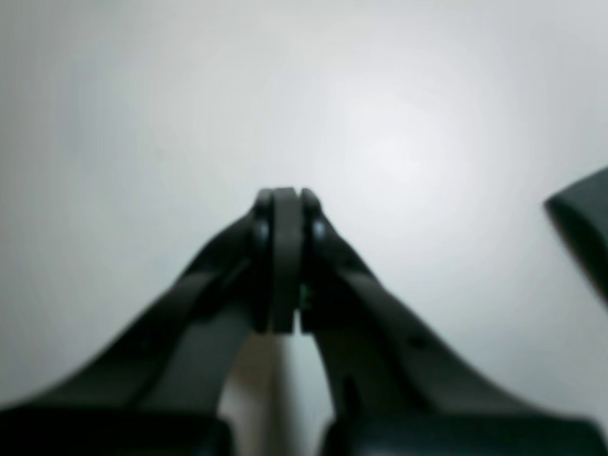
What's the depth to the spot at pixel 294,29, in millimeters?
162

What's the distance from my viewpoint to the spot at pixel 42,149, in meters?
0.151

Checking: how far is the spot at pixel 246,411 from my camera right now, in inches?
5.0

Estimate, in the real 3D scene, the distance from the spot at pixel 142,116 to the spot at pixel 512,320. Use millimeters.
176

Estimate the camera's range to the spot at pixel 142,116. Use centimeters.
15.4

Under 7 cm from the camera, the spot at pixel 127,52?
nope

